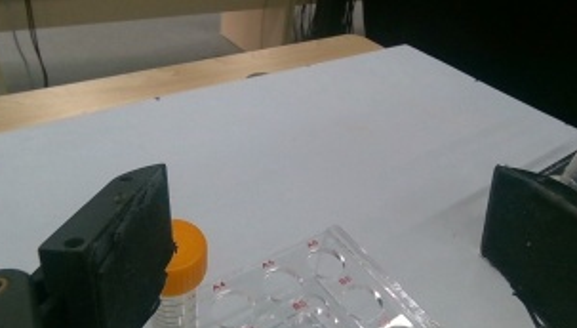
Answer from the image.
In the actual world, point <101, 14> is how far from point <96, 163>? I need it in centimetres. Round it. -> In the real scene, point <101, 14> and point <96, 163> are separated by 132 cm, point to point.
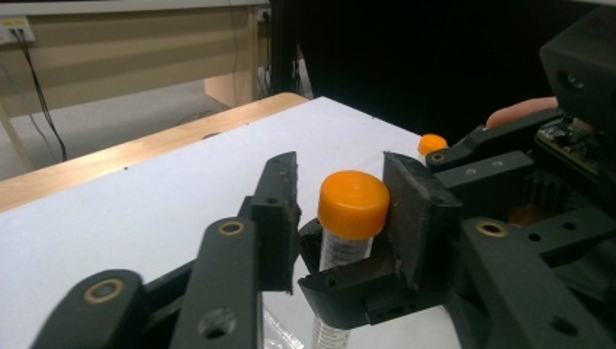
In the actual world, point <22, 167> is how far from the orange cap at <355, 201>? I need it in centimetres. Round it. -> In the real scene, point <22, 167> and the orange cap at <355, 201> are separated by 201 cm, point to point.
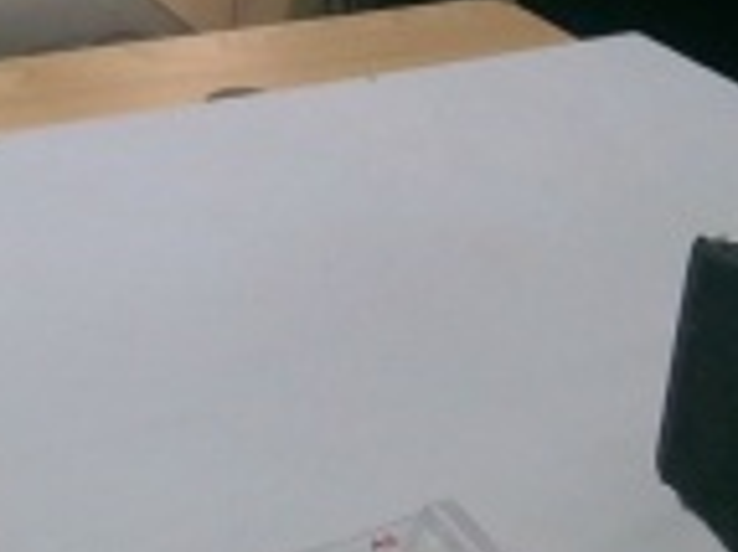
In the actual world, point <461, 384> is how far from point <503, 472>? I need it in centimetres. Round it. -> In the real scene, point <461, 384> and point <503, 472> are separated by 4 cm, point to point.
